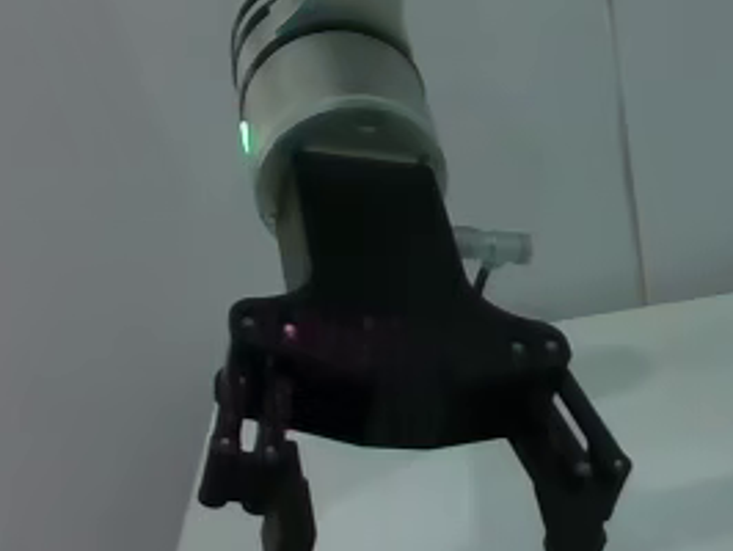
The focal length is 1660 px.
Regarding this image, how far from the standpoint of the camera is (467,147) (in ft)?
2.53

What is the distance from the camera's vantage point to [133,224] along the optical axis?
78.4cm

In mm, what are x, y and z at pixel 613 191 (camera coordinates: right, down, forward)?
(116, -40, 781)

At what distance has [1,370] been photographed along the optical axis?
2.647ft

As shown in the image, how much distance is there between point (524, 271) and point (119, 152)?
19.4cm

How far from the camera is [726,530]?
0.57 metres

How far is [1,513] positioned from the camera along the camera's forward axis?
0.83 m

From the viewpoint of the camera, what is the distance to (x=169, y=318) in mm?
800

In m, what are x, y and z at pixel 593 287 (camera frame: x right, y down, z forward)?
(0.109, 0.006, 0.797)

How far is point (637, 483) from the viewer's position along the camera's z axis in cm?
61.9

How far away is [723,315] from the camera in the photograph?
30.04 inches

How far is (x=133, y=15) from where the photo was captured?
0.75 meters

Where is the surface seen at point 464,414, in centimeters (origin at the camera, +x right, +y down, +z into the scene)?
(2.4, 3.4, 40.7)
